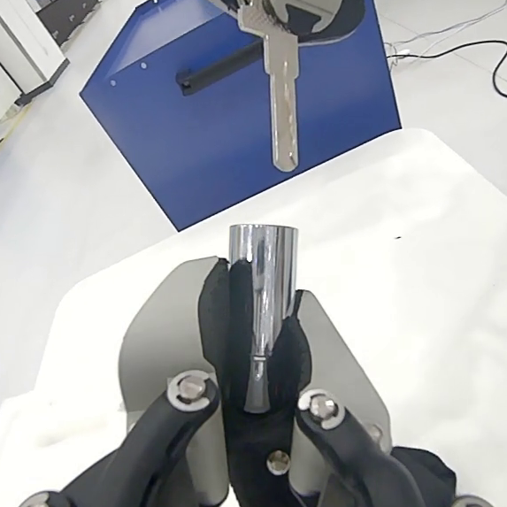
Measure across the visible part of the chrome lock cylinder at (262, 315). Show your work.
Physical size ≈ 5.0 cm
Opposite edges: (262, 225), (262, 412)
Apparent size = 412 - 225 = 187 px
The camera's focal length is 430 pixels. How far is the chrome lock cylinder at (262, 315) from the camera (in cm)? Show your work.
Distance from the camera = focal length × physical size / apparent size = 430 × 5.0 / 187 = 11.5 cm
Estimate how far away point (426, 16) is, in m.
2.305
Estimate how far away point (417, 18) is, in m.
2.352
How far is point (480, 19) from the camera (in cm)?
201.4
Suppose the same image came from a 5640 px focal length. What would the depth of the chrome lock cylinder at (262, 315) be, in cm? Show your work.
Distance from the camera = focal length × physical size / apparent size = 5640 × 5.0 / 187 = 150.8 cm
